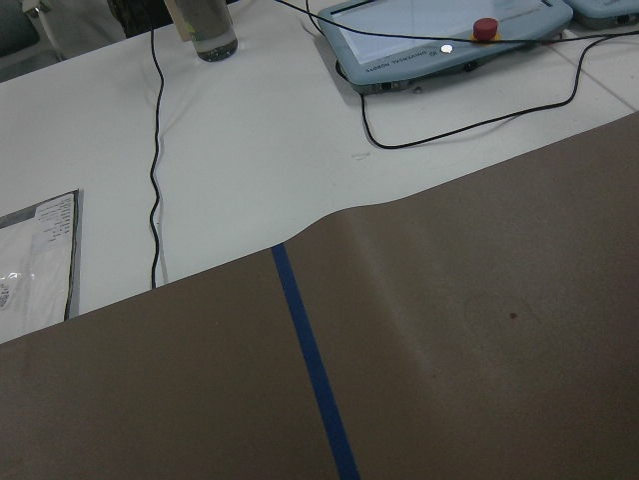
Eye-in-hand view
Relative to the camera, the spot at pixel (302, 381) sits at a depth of 27.6 centimetres.
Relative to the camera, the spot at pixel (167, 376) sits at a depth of 29.5 centimetres.
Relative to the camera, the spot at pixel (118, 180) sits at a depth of 60.0 centimetres.
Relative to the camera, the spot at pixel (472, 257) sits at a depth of 30.5 centimetres.
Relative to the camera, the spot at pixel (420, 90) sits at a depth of 59.4 centimetres.
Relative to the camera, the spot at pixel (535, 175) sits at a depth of 33.7 centimetres.
